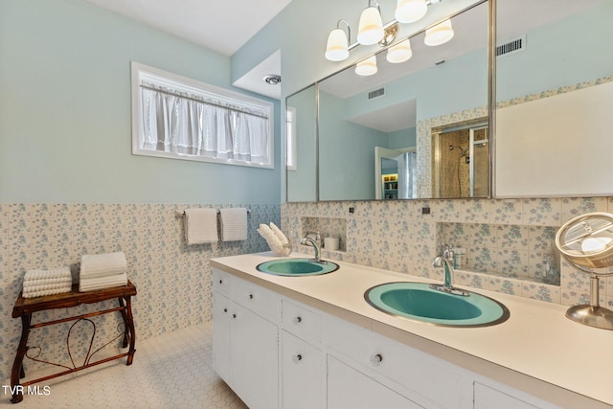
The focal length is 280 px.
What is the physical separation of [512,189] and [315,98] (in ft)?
4.59

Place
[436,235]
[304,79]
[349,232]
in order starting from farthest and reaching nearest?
1. [304,79]
2. [349,232]
3. [436,235]

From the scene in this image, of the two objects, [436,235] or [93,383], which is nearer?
[436,235]

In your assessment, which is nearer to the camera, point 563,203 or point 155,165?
point 563,203

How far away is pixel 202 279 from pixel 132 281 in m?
0.60

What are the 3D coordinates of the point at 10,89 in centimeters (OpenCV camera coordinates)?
(-198, -77, 186)

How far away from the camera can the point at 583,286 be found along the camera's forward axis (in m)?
0.94

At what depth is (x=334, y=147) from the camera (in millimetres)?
1913

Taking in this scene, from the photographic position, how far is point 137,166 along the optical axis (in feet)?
7.79

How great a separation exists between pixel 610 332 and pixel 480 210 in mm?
539

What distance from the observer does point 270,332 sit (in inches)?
52.4

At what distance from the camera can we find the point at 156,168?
2473 millimetres

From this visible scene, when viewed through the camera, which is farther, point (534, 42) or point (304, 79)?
point (304, 79)

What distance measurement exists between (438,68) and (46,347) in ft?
10.1

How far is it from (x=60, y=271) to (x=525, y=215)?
2639mm

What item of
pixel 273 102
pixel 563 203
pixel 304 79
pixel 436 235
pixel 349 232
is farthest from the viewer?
pixel 273 102

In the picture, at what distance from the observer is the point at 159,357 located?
2125mm

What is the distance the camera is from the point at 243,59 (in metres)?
2.76

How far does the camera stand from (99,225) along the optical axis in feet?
7.20

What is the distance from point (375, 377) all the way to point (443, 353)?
272 mm

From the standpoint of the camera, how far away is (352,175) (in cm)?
176

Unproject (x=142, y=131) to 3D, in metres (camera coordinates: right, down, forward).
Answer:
(-1.43, -0.64, 2.43)

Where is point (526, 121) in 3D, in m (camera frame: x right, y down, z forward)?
(0.83, -0.32, 1.05)
